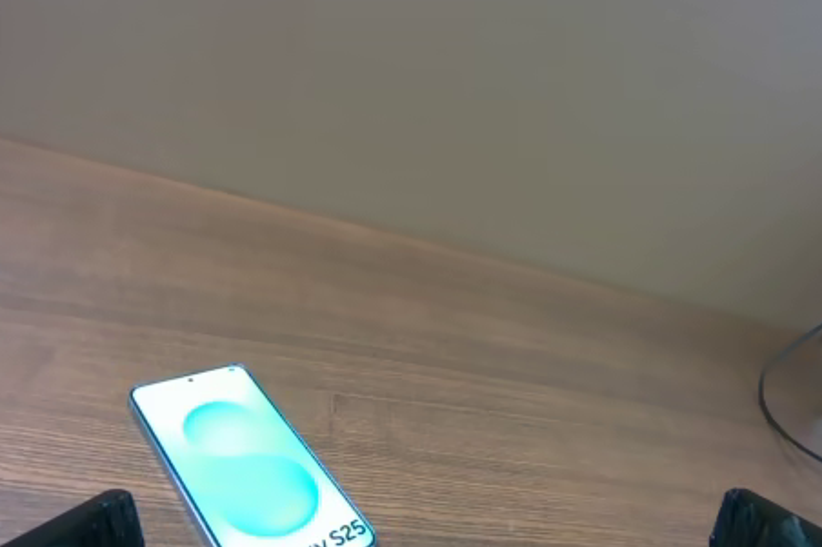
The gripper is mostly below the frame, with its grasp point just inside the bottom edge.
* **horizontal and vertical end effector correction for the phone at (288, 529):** 7 cm to the left; 14 cm down
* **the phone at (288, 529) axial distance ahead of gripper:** 13 cm
